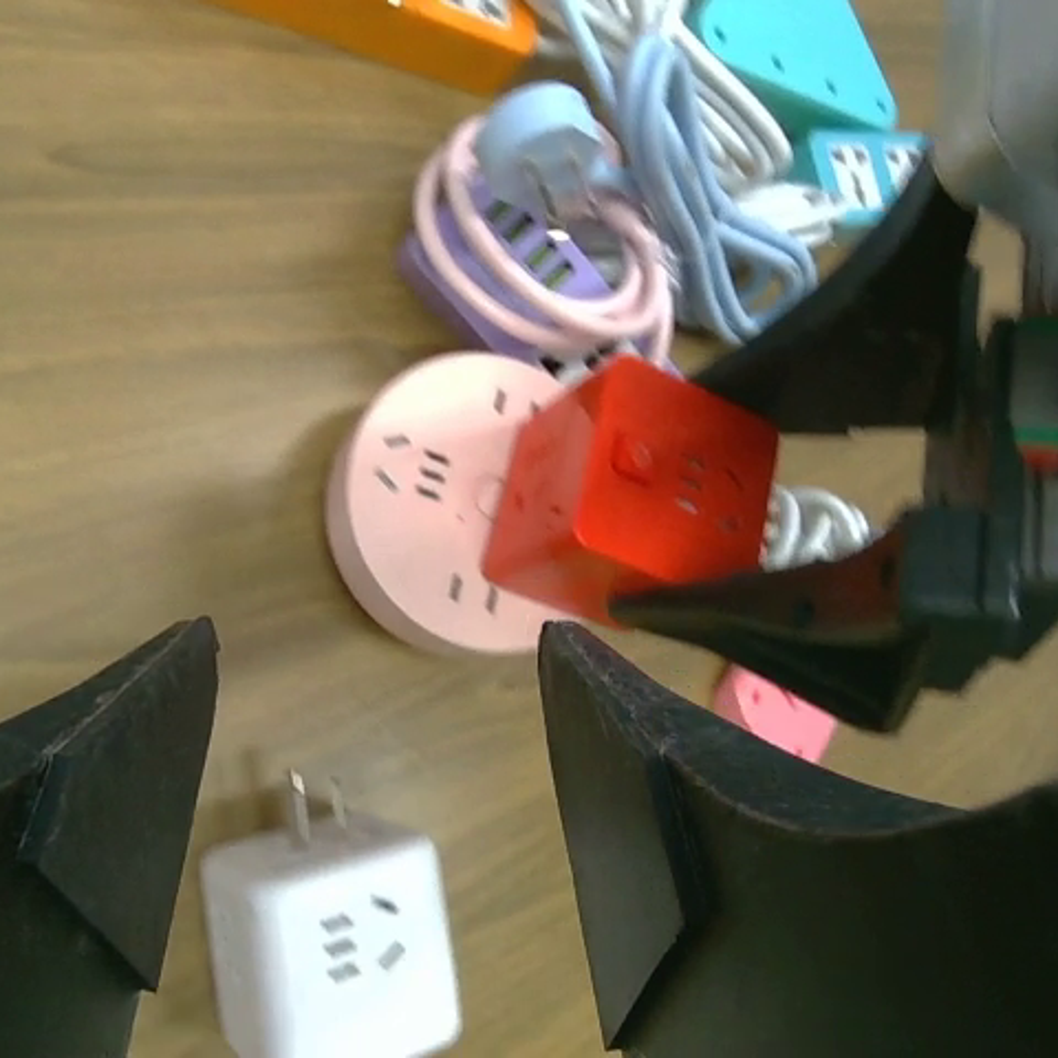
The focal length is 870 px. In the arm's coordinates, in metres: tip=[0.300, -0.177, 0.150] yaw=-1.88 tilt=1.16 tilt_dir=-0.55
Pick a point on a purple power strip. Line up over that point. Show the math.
Purple power strip: pixel (560, 265)
Going straight down, the gripper lands at: (184, 677)
Error right in the picture ≈ 0.113 m
Error up in the picture ≈ 0.144 m
Picture right, in the arm's axes = (cos(yaw), sin(yaw)) = (cos(-1.88), sin(-1.88)) = (-0.304, -0.953)
Picture up, in the arm's axes = (-sin(yaw), cos(yaw)) = (0.953, -0.304)
Move = error right × picture right + error up × picture up = 0.113 × (-0.304, -0.953) + 0.144 × (0.953, -0.304) = (0.103, -0.151) m
Target = tip + move = (0.300, -0.177) + (0.103, -0.151) = (0.403, -0.328) m
Length of the move = √(0.103² + (-0.151)²) = 0.183 m
Lined up before moving (within 0.02 m)? 0.183 ≥ 0.02, so no
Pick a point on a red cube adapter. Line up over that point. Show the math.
Red cube adapter: pixel (638, 486)
Going straight down, the gripper lands at: (184, 677)
Error right in the picture ≈ 0.092 m
Error up in the picture ≈ 0.046 m
Picture right, in the arm's axes = (cos(yaw), sin(yaw)) = (cos(-1.88), sin(-1.88)) = (-0.304, -0.953)
Picture up, in the arm's axes = (-sin(yaw), cos(yaw)) = (0.953, -0.304)
Move = error right × picture right + error up × picture up = 0.092 × (-0.304, -0.953) + 0.046 × (0.953, -0.304) = (0.016, -0.102) m
Target = tip + move = (0.300, -0.177) + (0.016, -0.102) = (0.316, -0.279) m
Length of the move = √(0.016² + (-0.102)²) = 0.103 m
Lined up before moving (within 0.02 m)? 0.103 ≥ 0.02, so no
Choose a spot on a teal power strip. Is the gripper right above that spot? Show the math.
Teal power strip: pixel (799, 54)
Going straight down, the gripper lands at: (184, 677)
Error right in the picture ≈ 0.278 m
Error up in the picture ≈ 0.309 m
Picture right, in the arm's axes = (cos(yaw), sin(yaw)) = (cos(-1.88), sin(-1.88)) = (-0.304, -0.953)
Picture up, in the arm's axes = (-sin(yaw), cos(yaw)) = (0.953, -0.304)
Move = error right × picture right + error up × picture up = 0.278 × (-0.304, -0.953) + 0.309 × (0.953, -0.304) = (0.210, -0.359) m
Target = tip + move = (0.300, -0.177) + (0.210, -0.359) = (0.510, -0.536) m
Length of the move = √(0.210² + (-0.359)²) = 0.416 m
Lined up (within 0.02 m)? 0.416 ≥ 0.02, so no
